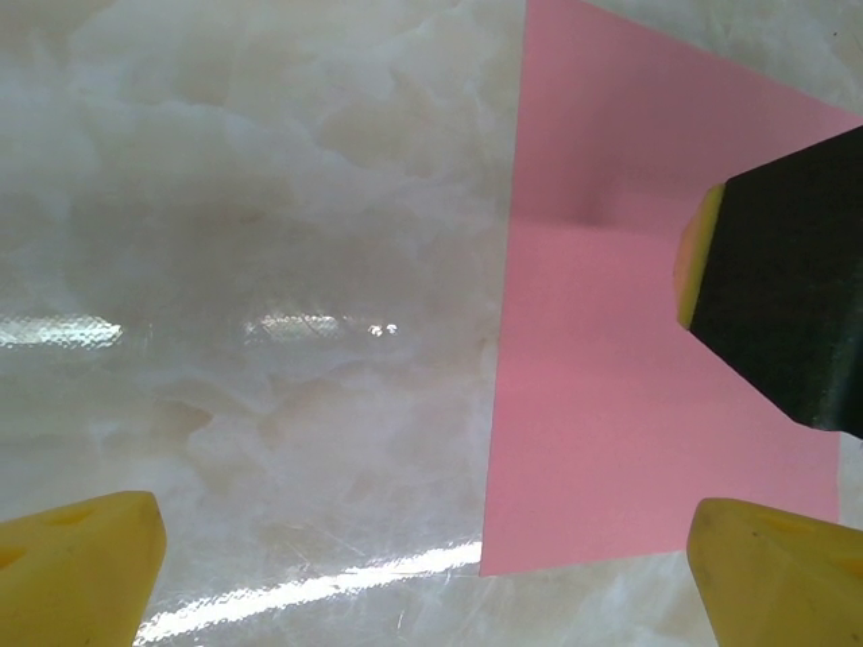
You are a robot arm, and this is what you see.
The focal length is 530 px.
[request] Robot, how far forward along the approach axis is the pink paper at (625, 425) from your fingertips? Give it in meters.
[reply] About 0.087 metres.
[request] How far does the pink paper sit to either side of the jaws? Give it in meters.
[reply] Right by 0.071 metres.
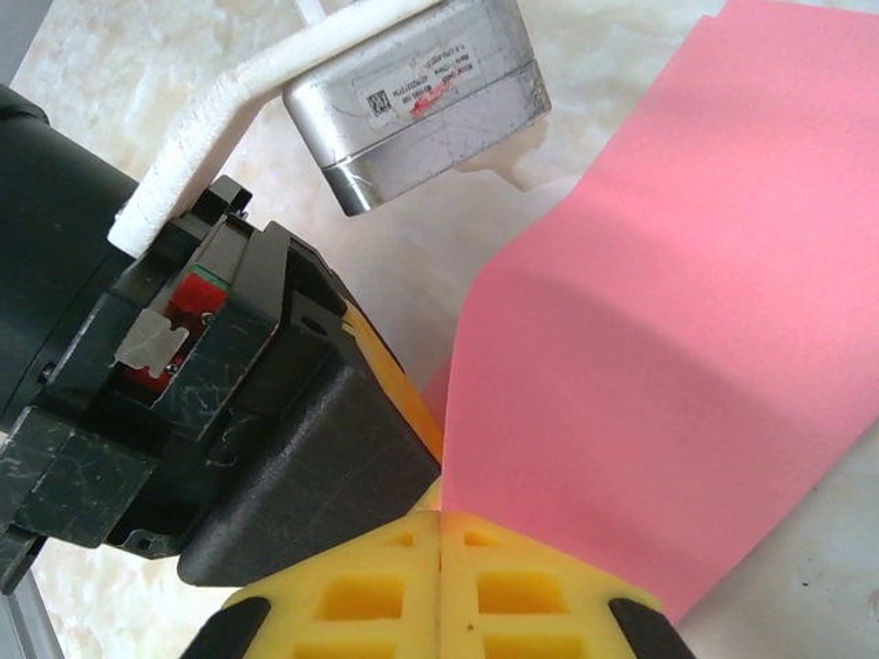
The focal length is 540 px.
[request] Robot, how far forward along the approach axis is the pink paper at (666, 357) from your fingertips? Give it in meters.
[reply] About 0.053 metres.
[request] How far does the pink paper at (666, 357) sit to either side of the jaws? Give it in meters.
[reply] Right by 0.058 metres.
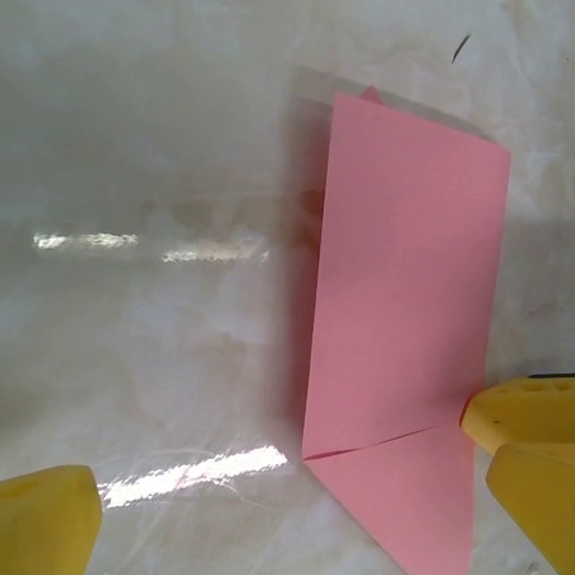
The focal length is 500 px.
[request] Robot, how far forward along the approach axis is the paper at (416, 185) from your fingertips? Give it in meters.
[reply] About 0.096 metres.
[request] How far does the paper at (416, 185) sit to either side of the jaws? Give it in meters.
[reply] Right by 0.025 metres.
